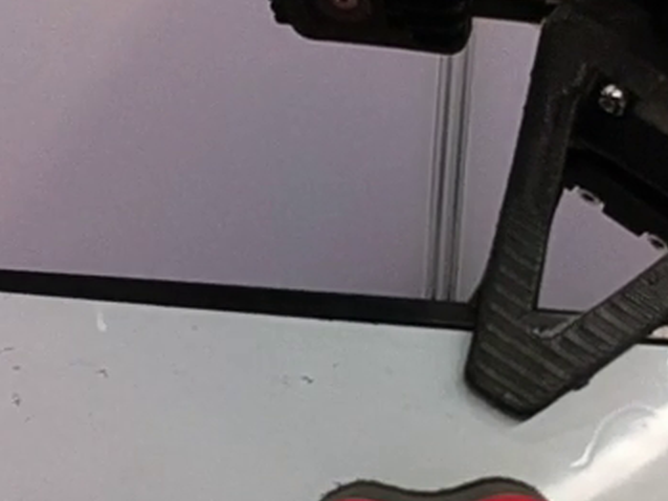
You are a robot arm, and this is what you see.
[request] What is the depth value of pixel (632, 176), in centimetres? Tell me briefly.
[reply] From where the picture was taken, pixel (632, 176) is about 13.1 centimetres away.
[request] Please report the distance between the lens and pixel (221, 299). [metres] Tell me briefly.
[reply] The distance from the camera to pixel (221, 299) is 0.137 metres.
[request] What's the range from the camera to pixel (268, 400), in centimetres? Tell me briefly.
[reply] From where the picture was taken, pixel (268, 400) is about 12.6 centimetres away.
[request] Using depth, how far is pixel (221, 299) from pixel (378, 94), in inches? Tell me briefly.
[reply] The segment joining pixel (221, 299) and pixel (378, 94) has a length of 25.4 inches.
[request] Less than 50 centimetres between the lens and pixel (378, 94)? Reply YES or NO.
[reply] NO.
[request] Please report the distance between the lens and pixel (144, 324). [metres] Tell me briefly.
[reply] The estimated depth of pixel (144, 324) from the camera is 0.138 metres.
